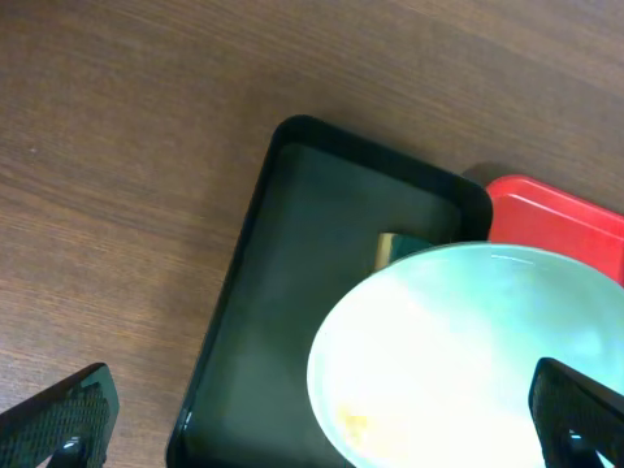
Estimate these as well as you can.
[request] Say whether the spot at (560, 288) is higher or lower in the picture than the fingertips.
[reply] higher
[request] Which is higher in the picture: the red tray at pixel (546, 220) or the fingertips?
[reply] the red tray at pixel (546, 220)
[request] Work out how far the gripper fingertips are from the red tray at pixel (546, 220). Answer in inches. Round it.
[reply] 15
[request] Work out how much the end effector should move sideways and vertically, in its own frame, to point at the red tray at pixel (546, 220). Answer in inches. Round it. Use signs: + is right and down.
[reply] (8, 4)
